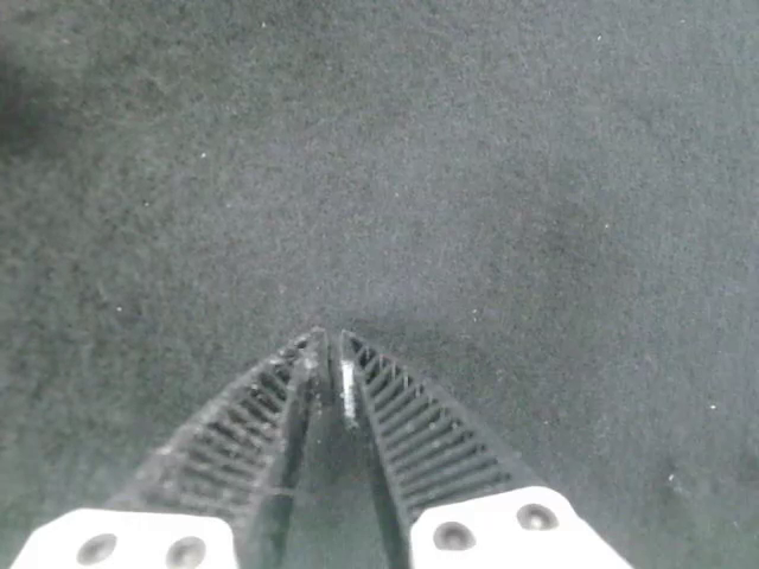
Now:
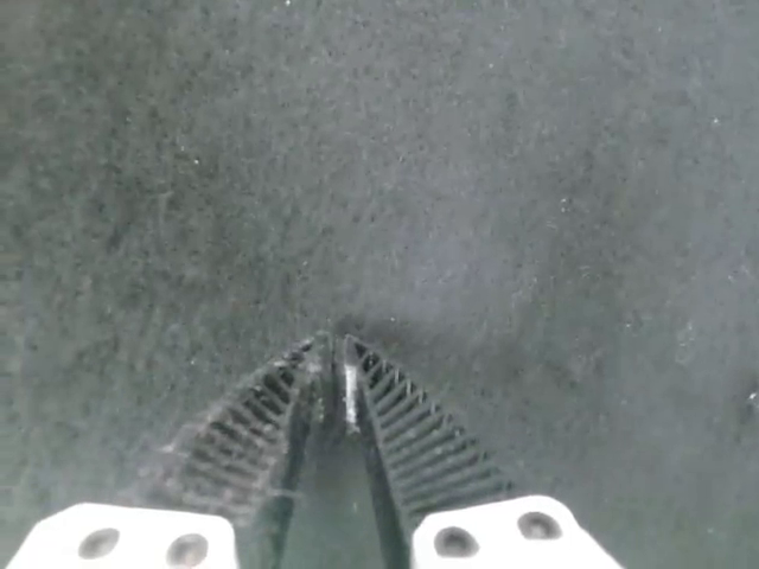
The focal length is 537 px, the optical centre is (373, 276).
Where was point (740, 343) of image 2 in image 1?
[654, 433]
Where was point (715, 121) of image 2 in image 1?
[610, 230]
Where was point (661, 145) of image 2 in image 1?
[561, 256]
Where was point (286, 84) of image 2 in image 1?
[207, 230]
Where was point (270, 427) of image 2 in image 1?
moved
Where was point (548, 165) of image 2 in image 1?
[458, 283]
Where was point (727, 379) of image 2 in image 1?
[645, 469]
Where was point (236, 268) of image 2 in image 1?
[159, 408]
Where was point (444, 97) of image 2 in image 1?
[357, 230]
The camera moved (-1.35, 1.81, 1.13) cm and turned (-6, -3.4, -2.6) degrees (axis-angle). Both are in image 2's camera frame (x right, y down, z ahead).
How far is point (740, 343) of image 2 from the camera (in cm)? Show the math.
Match in image 1: (654, 433)
Lens distortion: small
Without the rotation = (654, 433) rotated by (6, 3.4, 2.6) degrees = (682, 391)
Disparity in x = 682 - 740 = -58 px
Pixels from centre = 682 - 373 = 309 px
Depth = (focal length * move right - pixels from centre * move ahead) / disparity = (537 * (-1.35) - 309 * 1.13) / (-58) = (-724.95 - 349.17) / (-58) = -1074.12 / (-58) = 18.5 cm
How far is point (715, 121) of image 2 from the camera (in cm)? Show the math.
Match in image 1: (610, 230)
Lens distortion: small
Without the rotation = (610, 230) rotated by (6, 3.4, 2.6) degrees = (656, 183)
Disparity in y = 183 - 121 = 62 px
Pixels from centre = 183 - 276 = -93 px
Depth = (focal length * move down - pixels from centre * move ahead) / disparity = (537 * 1.81 - (-93) * 1.13) / 62 = (971.97 - (-105.09)) / 62 = 1077.06 / 62 = 17.4 cm
